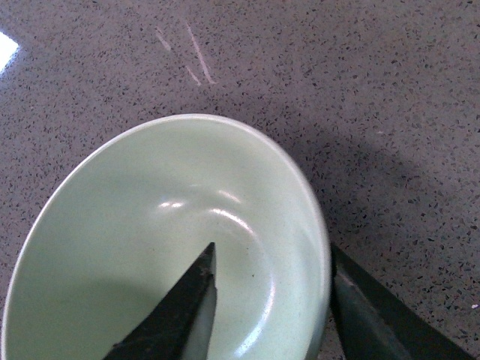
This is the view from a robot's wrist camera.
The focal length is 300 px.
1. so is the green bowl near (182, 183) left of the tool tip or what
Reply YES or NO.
YES.
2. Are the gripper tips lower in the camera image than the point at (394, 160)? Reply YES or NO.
YES.
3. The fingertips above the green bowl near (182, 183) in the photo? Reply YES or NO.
NO.
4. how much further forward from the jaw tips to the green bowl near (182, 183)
Close to 5.8 centimetres.
